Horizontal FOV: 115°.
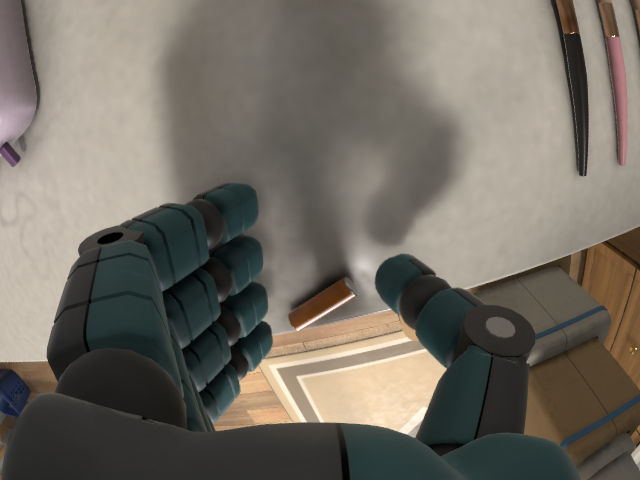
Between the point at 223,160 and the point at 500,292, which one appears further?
the point at 500,292

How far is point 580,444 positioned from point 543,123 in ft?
1.45

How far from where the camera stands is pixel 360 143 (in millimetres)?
172

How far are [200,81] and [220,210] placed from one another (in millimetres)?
85

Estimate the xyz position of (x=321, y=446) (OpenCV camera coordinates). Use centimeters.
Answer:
(0.0, 2.2, 2.9)

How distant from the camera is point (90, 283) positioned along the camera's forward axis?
2.46 inches

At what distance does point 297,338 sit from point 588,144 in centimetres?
122.8

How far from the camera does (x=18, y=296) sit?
0.23 meters

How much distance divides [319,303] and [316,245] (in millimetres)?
37

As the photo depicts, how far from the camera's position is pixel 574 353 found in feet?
1.35

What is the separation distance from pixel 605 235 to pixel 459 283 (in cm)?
14.8

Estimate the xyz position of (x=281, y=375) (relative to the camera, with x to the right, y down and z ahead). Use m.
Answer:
(-0.175, 0.616, 1.352)

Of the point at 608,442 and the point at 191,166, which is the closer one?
the point at 191,166

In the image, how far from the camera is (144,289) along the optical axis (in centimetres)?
6.6

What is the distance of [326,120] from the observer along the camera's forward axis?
0.546 feet

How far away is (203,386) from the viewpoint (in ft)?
0.42

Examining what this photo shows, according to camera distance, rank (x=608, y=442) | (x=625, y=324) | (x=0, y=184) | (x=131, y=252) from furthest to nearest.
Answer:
(x=625, y=324) → (x=608, y=442) → (x=0, y=184) → (x=131, y=252)

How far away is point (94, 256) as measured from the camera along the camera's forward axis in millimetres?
75

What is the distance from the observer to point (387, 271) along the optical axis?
0.522 feet

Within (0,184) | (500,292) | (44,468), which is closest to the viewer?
(44,468)

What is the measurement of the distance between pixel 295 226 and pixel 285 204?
0.01 metres

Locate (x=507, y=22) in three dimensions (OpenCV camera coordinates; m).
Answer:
(0.113, -0.131, 0.136)

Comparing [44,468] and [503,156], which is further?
[503,156]
